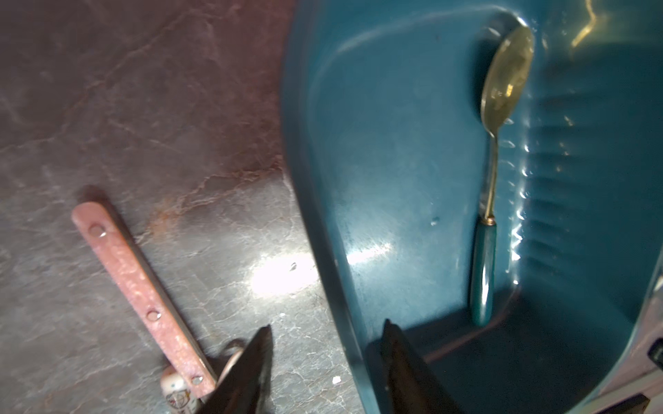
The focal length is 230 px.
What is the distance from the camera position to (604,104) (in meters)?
0.12

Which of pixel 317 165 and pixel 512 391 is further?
pixel 512 391

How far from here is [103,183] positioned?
10.3cm

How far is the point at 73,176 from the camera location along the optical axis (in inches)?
3.91

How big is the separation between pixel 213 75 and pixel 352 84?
0.207 ft

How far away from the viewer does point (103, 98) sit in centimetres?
9.4

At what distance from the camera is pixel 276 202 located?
0.12 metres

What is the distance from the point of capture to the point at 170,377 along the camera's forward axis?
0.429 feet

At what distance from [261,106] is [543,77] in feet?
0.53

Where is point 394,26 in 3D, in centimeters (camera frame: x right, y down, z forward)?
(3.1, -8.0, 11.1)

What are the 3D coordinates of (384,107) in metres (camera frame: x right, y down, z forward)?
(0.029, -0.048, 0.123)

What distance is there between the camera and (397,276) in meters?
0.16

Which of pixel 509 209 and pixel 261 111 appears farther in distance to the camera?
pixel 509 209

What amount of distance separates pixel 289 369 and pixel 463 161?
0.576 feet

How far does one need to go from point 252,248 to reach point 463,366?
17.9 cm

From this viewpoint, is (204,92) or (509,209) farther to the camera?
(509,209)

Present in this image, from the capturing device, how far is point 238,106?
4.21 inches
